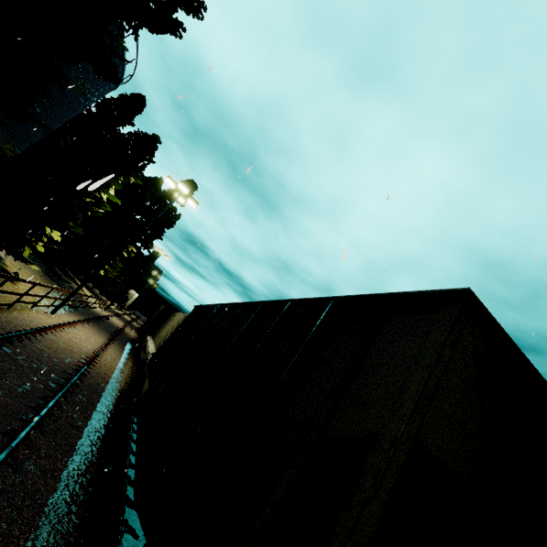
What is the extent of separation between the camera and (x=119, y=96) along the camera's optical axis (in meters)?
28.3

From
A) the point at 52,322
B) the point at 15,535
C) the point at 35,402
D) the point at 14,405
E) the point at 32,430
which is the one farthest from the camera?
the point at 52,322

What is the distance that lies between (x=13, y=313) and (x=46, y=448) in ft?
28.6

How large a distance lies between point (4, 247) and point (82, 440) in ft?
32.1

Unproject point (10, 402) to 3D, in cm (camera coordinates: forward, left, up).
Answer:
(585, 519, -255)

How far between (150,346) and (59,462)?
11.7m

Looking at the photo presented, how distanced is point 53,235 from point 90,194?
2.86 metres

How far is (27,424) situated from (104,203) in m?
12.0

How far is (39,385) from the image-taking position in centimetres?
735

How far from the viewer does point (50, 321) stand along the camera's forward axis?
45.3 ft

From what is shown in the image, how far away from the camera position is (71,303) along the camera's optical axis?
2204 centimetres

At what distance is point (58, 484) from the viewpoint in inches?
194

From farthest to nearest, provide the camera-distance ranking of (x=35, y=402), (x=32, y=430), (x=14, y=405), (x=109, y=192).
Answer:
(x=109, y=192)
(x=35, y=402)
(x=14, y=405)
(x=32, y=430)

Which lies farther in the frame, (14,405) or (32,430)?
(14,405)

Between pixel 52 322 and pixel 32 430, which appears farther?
pixel 52 322

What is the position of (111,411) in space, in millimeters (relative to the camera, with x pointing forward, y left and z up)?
(9127, 5028, -4290)

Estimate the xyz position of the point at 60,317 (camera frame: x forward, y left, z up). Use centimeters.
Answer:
(1622, 1165, -243)

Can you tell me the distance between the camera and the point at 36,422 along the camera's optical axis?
5.41 m

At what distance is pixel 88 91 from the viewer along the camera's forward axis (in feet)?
59.8

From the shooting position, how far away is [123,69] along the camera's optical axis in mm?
19172

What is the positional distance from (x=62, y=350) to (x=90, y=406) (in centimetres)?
379

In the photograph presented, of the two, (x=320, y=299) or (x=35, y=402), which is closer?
(x=320, y=299)

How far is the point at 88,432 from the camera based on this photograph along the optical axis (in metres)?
7.15
